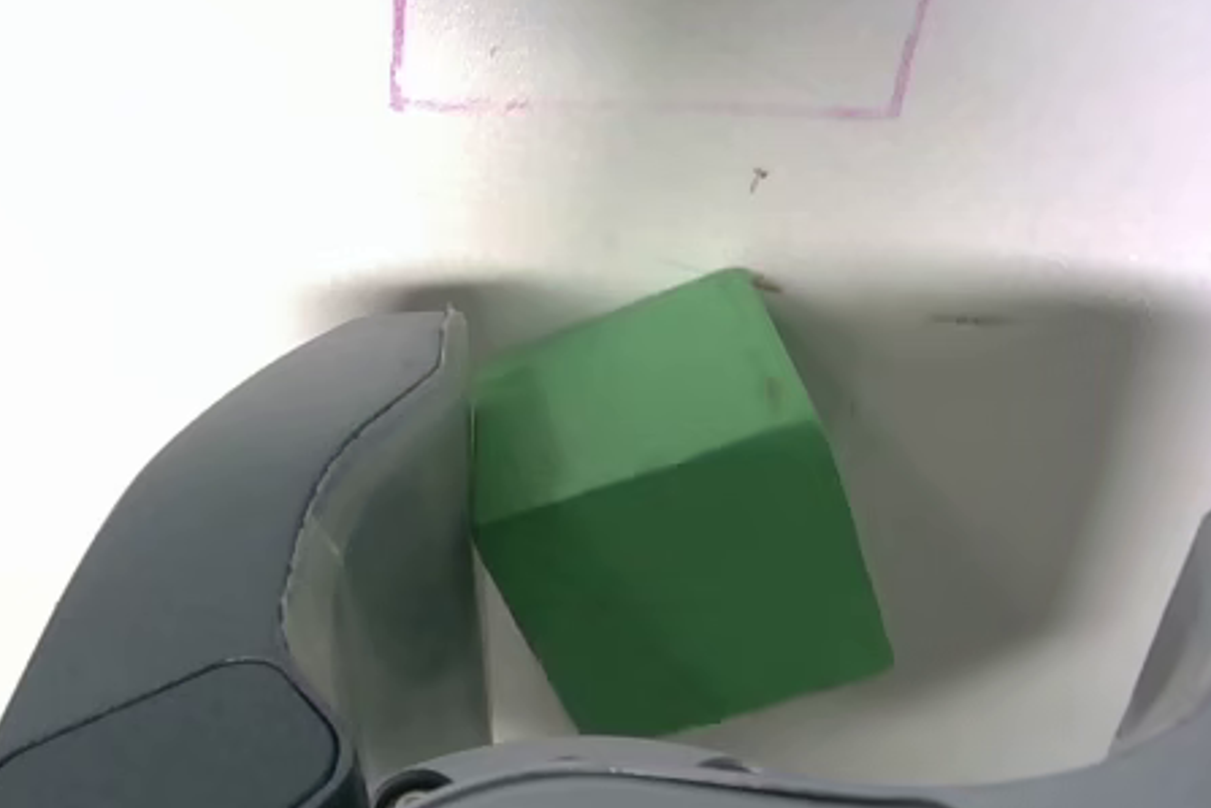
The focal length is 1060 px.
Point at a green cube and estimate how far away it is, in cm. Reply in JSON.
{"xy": [681, 513], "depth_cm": 12.0}
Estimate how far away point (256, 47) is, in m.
0.129
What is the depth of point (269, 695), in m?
0.074
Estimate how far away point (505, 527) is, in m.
0.121
